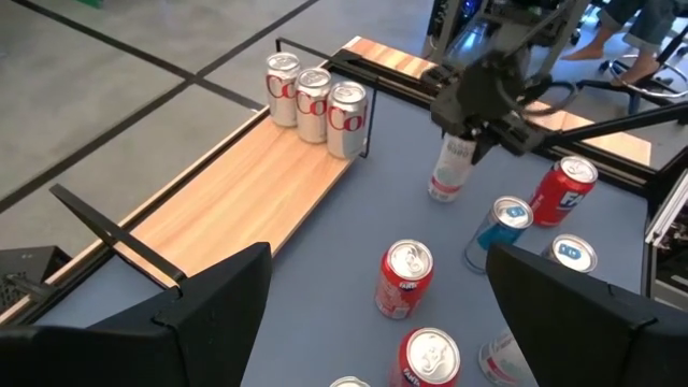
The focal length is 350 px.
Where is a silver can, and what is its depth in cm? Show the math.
Location: (283, 60)
Opposite edges: (279, 125), (284, 52)
Size in pixels = √((284 − 279)² + (125 − 52)²) = 73 px
Physical size ≈ 12.7 cm
Depth = focal length × physical size ÷ size in pixels = 350 × 12.7 ÷ 73 = 60.9 cm
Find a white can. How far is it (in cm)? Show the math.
Location: (453, 167)
Opposite edges: (437, 164), (469, 175)
Size in pixels = √((469 − 437)² + (175 − 164)²) = 34 px
Physical size ≈ 5.3 cm
Depth = focal length × physical size ÷ size in pixels = 350 × 5.3 ÷ 34 = 54.6 cm
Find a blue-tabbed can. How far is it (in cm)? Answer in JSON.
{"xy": [507, 220], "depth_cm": 45.4}
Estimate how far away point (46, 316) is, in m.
0.475
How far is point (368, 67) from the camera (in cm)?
88.7
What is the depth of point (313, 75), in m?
0.581
